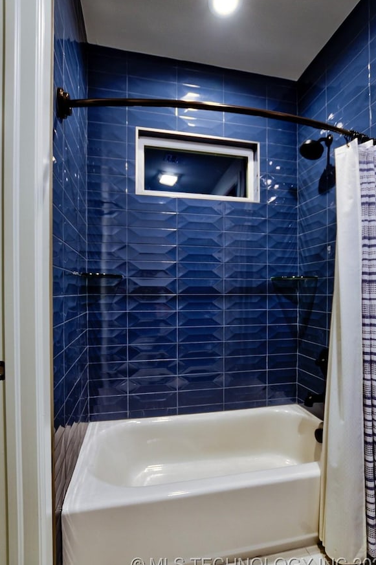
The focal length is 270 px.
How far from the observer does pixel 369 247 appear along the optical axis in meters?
1.24

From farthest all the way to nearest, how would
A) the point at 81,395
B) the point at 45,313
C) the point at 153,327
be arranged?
the point at 153,327, the point at 81,395, the point at 45,313

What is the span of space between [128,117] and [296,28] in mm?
1136

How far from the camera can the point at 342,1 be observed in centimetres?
141

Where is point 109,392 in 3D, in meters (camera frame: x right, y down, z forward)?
(-0.50, 0.69, 1.75)

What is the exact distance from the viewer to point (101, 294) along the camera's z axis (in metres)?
1.71

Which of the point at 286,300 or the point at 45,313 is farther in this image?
the point at 286,300

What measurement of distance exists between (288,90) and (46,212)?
78.7 inches

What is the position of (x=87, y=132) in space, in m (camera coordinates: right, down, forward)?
(-0.62, -0.93, 1.65)

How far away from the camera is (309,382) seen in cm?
189

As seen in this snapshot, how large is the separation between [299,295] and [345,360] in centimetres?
83

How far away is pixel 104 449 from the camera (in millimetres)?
1560

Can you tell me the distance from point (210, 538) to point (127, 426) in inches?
28.9

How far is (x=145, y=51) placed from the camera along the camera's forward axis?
1.70 m

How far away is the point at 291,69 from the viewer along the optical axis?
1848 millimetres

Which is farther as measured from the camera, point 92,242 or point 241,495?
point 92,242

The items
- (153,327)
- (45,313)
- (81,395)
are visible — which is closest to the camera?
(45,313)

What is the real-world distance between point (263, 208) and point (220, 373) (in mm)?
1203

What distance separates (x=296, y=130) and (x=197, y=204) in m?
0.95

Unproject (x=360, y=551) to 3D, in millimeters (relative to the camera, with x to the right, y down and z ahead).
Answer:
(719, 1115, 1179)

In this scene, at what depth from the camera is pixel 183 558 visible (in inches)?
45.7

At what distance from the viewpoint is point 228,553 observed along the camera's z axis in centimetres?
120
